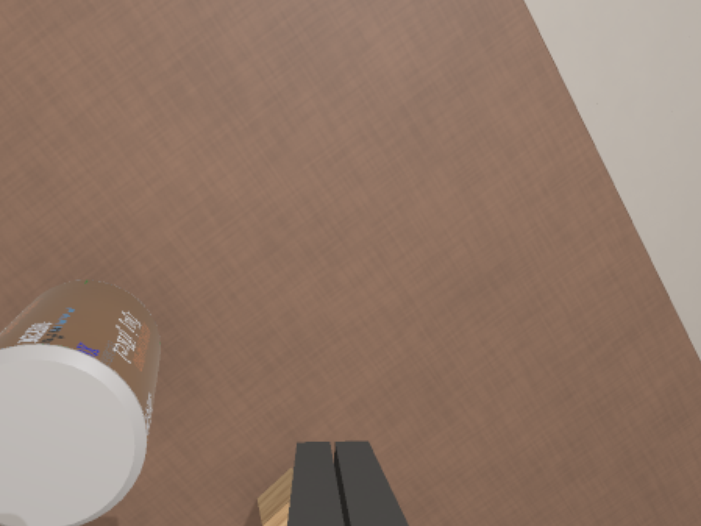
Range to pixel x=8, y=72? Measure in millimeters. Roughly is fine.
259 mm
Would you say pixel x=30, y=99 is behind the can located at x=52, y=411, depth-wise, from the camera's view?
yep
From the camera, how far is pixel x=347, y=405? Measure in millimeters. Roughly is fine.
338 mm
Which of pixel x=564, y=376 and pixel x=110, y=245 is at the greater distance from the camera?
pixel x=564, y=376
